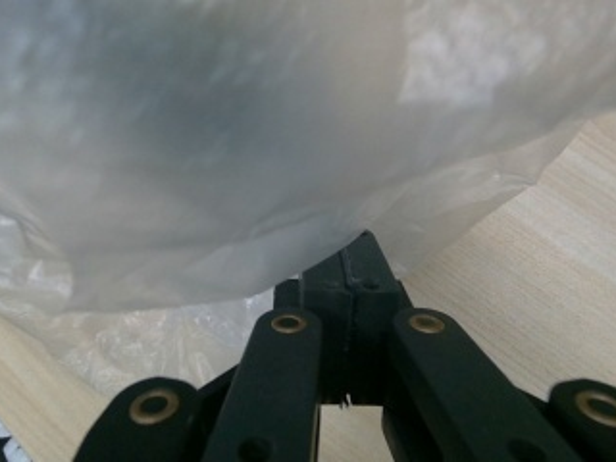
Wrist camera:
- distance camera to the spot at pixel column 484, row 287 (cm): 15.9
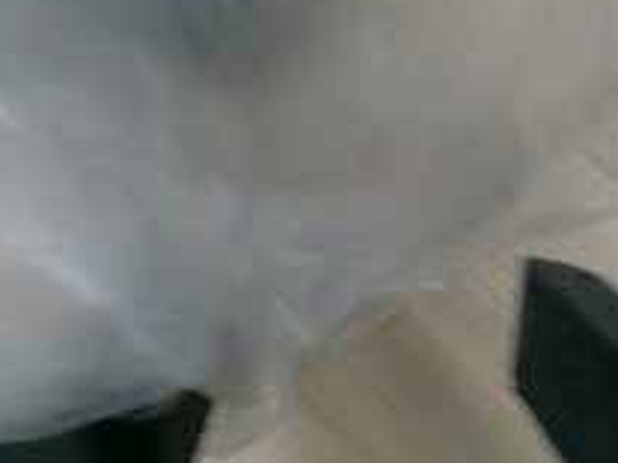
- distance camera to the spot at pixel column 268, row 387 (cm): 13.0
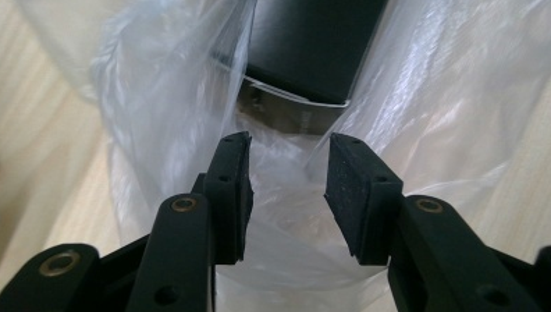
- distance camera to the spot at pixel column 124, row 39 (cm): 15.2
